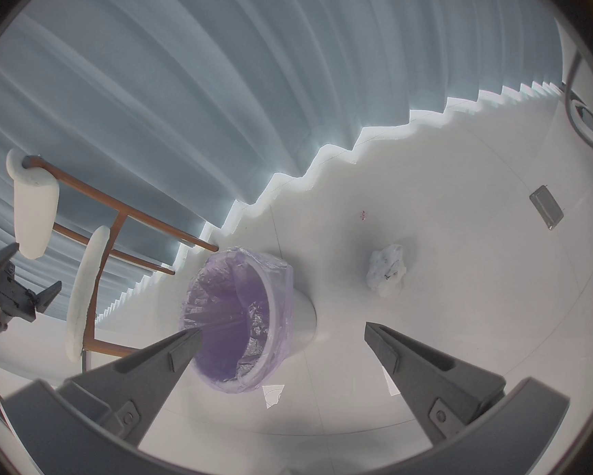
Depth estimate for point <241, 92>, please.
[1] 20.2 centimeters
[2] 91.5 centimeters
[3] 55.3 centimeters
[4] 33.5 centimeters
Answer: [4] 33.5 centimeters
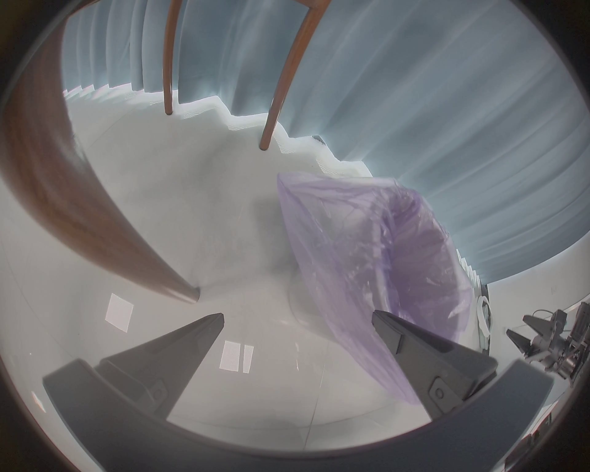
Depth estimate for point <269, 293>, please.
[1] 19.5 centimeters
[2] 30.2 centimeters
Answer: [2] 30.2 centimeters
